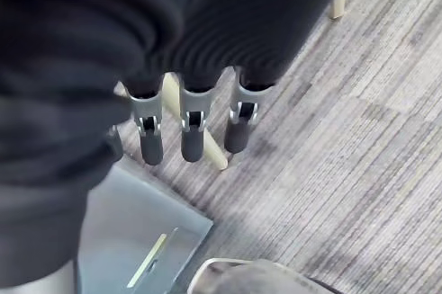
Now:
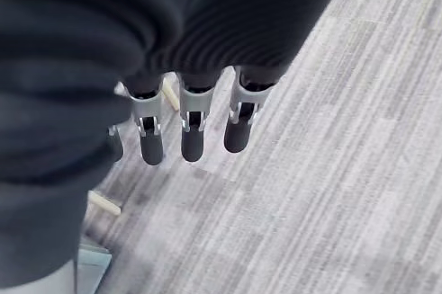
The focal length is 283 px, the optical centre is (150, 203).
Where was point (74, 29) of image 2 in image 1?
on the gripper
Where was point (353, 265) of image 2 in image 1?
out of view
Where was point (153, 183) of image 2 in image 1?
[283, 128]
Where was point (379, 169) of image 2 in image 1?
out of view
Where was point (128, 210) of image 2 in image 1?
[238, 164]
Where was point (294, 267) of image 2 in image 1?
out of view
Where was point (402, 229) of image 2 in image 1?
out of view
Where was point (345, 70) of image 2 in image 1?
out of view
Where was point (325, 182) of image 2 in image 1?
out of view
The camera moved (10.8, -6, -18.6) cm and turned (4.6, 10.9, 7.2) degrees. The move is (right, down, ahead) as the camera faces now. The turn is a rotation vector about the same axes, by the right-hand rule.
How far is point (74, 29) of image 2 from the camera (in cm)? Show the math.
In image 1: it moves with the camera, so can't triangulate
Depth by eye ≈ 4.8 cm
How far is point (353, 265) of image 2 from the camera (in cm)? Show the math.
In image 1: out of view, so can't triangulate
Depth by eye ≈ 54.2 cm
